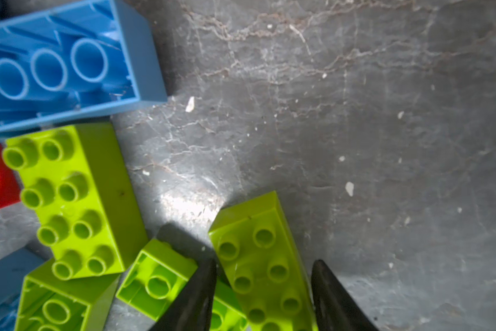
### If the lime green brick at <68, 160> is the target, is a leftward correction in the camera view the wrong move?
No.

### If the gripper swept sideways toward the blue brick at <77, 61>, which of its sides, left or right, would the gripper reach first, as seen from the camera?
Right.

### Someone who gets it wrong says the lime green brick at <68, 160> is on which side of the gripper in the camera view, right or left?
Right.

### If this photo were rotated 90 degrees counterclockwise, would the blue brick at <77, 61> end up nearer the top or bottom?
Bottom.

